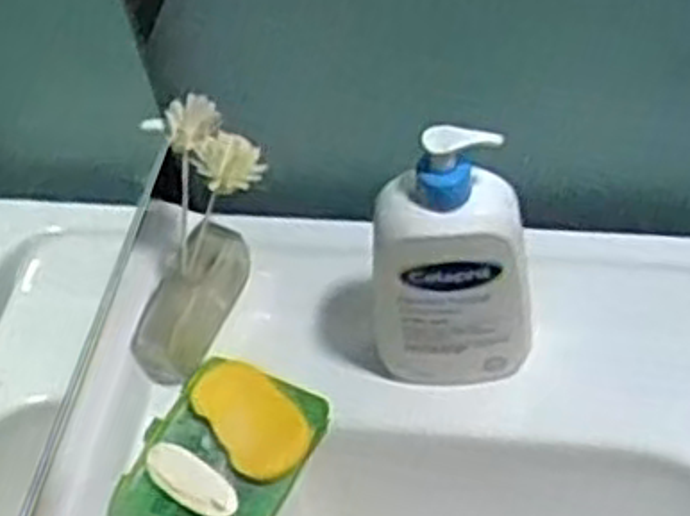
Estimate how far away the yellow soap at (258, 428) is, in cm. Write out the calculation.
Edge pixels: (214, 361), (290, 472)
Real size ≈ 8.9 cm
Apparent size = sqrt((290 - 214)^2 + (472 - 361)^2) = 135 px
Focal length ≈ 1090 px
Depth = focal length * real size / apparent size = 1090 * 8.9 / 135 = 71.9 cm
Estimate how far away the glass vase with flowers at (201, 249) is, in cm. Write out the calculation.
Edge pixels: (205, 94), (169, 384)
Real size ≈ 19.1 cm
Apparent size = sqrt((205 - 169)^2 + (384 - 94)^2) = 292 px
Depth = focal length * real size / apparent size = 1090 * 19.1 / 292 = 71.3 cm
